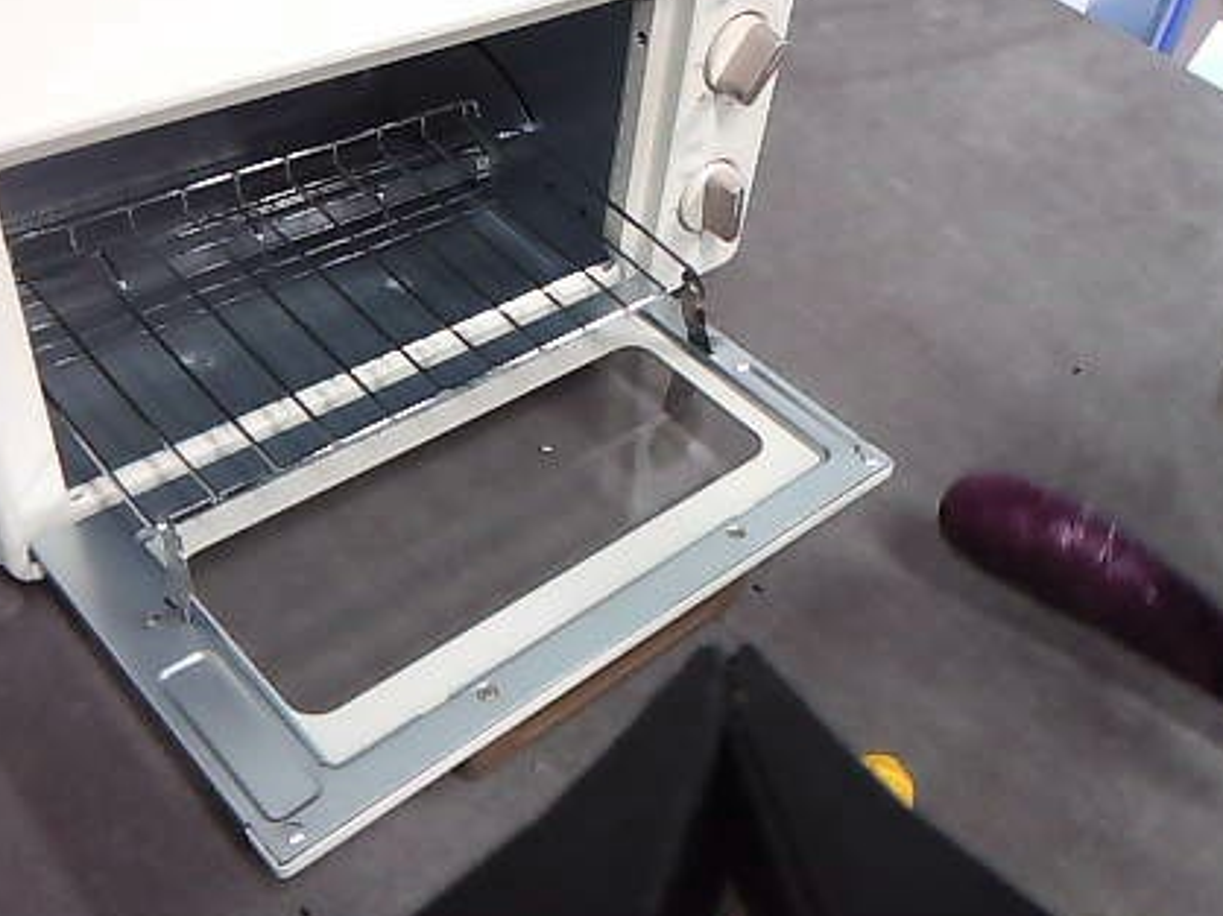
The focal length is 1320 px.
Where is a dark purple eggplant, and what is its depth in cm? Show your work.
Position in the image: (1069, 554)
Endpoints: (1068, 613), (1116, 522)
Size in the image = sqrt((1116 - 1068)^2 + (613 - 522)^2) = 103 px
Real size ≈ 4.3 cm
Distance from the camera = focal length * real size / size in the image = 1320 * 4.3 / 103 = 55.1 cm
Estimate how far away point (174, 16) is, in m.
0.424
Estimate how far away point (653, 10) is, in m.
0.531
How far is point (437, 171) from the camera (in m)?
0.673
